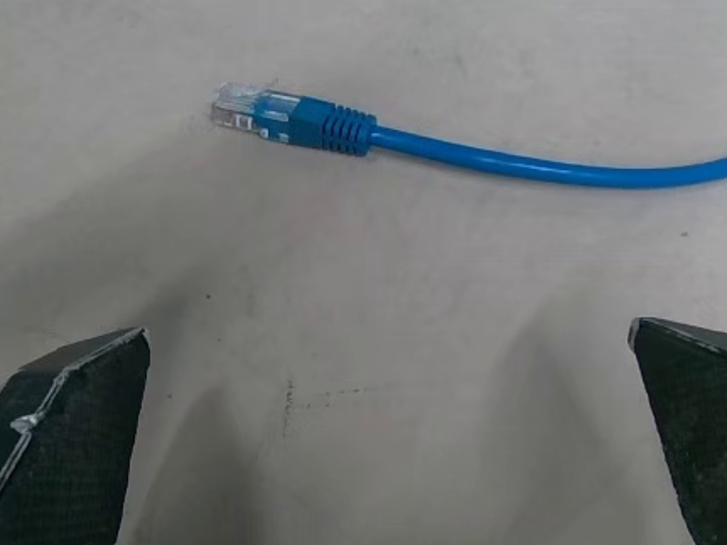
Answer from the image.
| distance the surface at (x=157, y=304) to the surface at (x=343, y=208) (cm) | 4.5 |
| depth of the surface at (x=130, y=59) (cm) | 18.1 |
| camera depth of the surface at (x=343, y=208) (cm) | 14.6 |
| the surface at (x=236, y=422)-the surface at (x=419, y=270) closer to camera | surface at (x=236, y=422) |
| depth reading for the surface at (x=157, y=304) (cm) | 12.6 |
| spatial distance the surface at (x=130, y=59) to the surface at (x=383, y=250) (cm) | 9.7 |
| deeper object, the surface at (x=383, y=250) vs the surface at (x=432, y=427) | surface at (x=383, y=250) |
